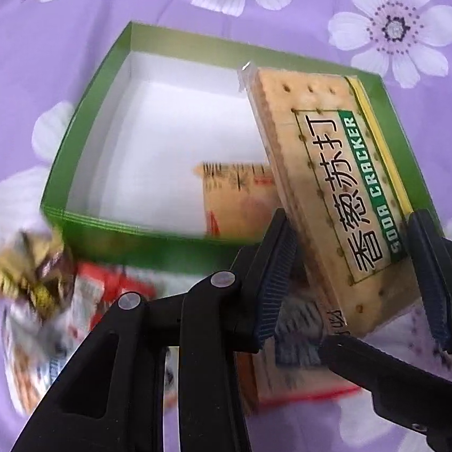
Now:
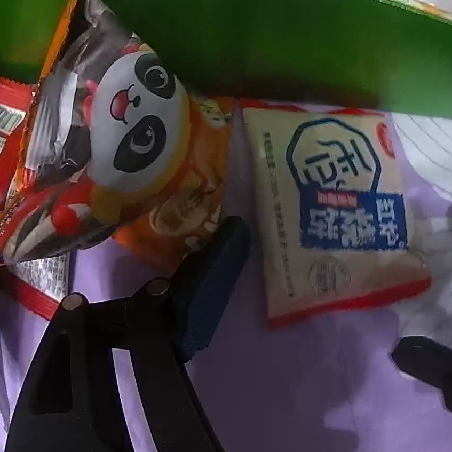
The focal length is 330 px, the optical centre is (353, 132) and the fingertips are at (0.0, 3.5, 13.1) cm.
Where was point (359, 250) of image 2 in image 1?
[311, 368]
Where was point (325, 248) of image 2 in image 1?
[290, 367]
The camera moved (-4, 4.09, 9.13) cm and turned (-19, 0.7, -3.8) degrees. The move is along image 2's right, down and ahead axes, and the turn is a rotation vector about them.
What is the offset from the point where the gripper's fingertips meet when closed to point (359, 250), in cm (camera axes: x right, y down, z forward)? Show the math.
Same point in image 1: (311, 368)
Lens distortion: too large to triangulate
Depth by eye ≈ 11.8 cm
Right of the camera ≈ 0.2 cm
Down from the camera ≈ 4.4 cm
Offset = (right, down, depth) − fingertips = (0.2, 4.4, 11.8) − (0.0, 3.5, 13.1) = (0.2, 0.9, -1.3) cm
Between the fingers? yes
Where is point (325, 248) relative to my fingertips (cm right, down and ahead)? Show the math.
Same point in image 1: (290, 367)
Lens distortion: too large to triangulate
Depth by eye ≈ 11.2 cm
Right of the camera ≈ -1.0 cm
Down from the camera ≈ 4.1 cm
Offset = (right, down, depth) − fingertips = (-1.0, 4.1, 11.2) − (0.0, 3.5, 13.1) = (-1.0, 0.6, -1.9) cm
Between the fingers? yes
